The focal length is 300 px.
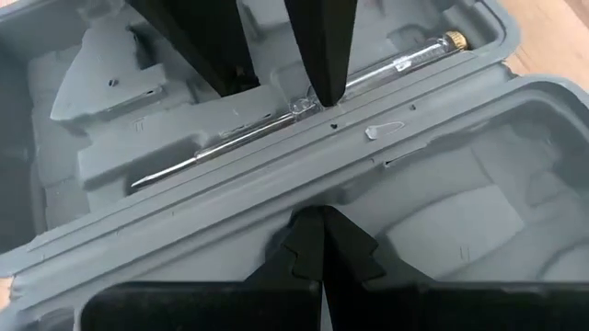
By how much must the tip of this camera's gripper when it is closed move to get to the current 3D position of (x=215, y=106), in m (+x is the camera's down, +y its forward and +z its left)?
(-0.042, 0.001, 0.040)

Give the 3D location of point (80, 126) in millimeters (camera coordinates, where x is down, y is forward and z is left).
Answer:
(-16, 116, 85)

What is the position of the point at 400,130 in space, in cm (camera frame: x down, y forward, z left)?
(-1.3, 9.7, -3.4)

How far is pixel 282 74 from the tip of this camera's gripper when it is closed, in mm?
59

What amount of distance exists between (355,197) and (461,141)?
0.04 metres

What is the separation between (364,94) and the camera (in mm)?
105

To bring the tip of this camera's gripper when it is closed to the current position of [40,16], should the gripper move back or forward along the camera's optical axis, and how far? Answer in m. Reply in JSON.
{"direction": "forward", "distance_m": 0.027}

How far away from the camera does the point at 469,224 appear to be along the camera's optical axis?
0.10 m

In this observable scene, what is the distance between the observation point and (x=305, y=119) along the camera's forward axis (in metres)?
0.10

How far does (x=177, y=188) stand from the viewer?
0.325 feet

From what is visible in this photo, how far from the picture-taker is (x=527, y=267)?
0.309 feet

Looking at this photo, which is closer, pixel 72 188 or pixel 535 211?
pixel 535 211

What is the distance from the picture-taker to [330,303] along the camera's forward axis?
3.47 inches

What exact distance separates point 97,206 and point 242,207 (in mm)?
55

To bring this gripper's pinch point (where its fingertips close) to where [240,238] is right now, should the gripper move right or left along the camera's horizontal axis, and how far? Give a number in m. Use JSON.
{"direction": "left", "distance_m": 0.029}

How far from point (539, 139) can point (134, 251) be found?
144 millimetres

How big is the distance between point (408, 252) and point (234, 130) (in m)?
0.07

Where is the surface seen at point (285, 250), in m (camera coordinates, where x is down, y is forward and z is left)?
(0.019, 0.070, 0.003)

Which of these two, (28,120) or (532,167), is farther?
(28,120)

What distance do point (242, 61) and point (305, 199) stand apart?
52mm

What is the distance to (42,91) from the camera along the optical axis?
0.14m

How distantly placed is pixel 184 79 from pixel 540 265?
14.3cm

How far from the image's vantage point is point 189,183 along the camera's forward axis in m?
0.10

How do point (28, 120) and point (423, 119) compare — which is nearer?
point (423, 119)

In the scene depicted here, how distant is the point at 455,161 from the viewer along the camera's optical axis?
0.10 metres
